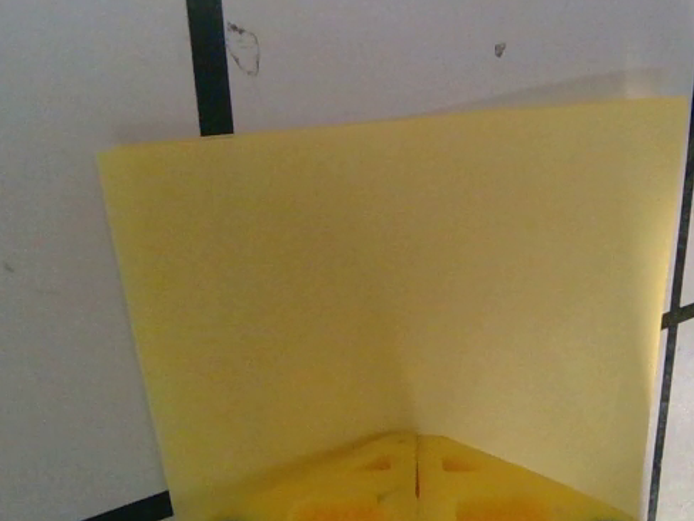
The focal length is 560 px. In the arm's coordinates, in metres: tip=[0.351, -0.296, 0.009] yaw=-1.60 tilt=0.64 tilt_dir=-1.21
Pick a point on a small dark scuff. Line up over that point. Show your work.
Small dark scuff: at (243, 49)
Spot straight below the gripper: (409, 462)
Offset right in the image ≈ -0.024 m
Offset up in the image ≈ 0.063 m
Image right, in the arm's axes = (cos(yaw), sin(yaw)) = (cos(-1.60), sin(-1.60)) = (-0.029, -1.000)
Image up, in the arm's axes = (-sin(yaw), cos(yaw)) = (1.000, -0.029)
Move = offset right × image right + offset up × image up = -0.024 × (-0.029, -1.000) + 0.063 × (1.000, -0.029) = (0.064, 0.022) m
Target = tip + move = (0.351, -0.296) + (0.064, 0.022) = (0.415, -0.274) m
Length of the move = √(0.064² + 0.022²) = 0.068 m
Lined up already (within 0.02 m)? 0.068 ≥ 0.02, so no
